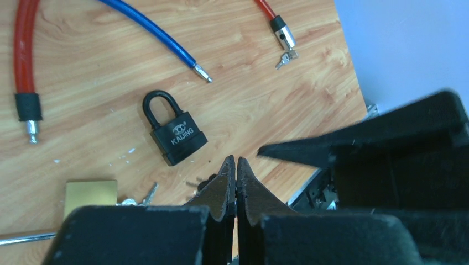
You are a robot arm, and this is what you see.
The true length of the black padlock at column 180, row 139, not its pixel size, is 9 cm.
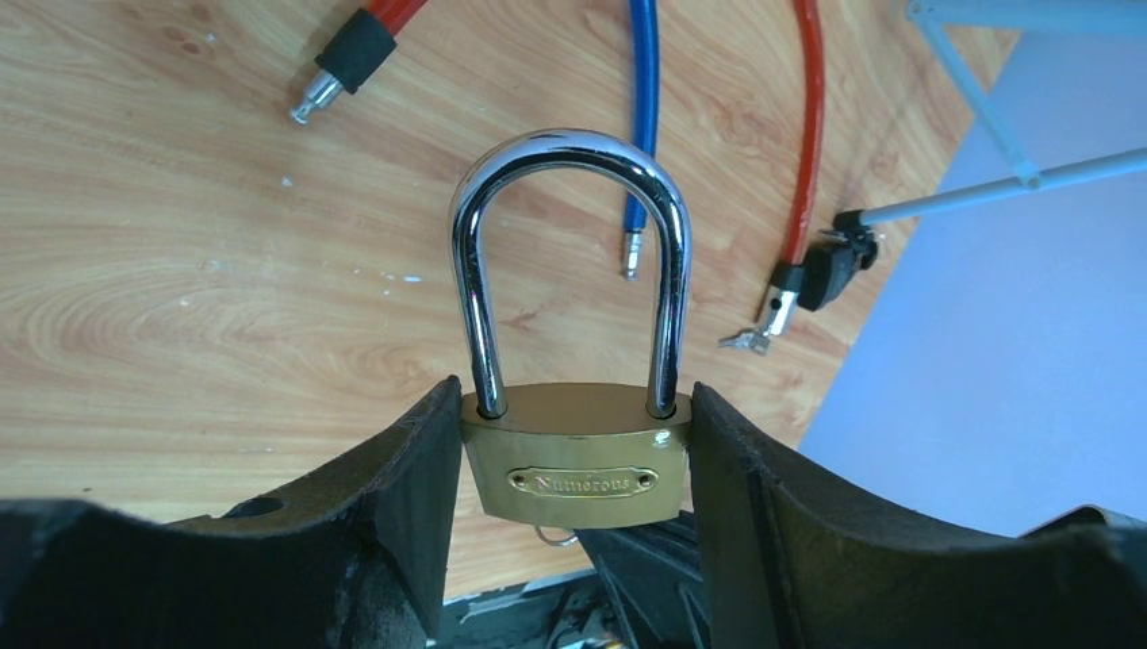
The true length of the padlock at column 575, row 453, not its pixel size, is 9 cm.
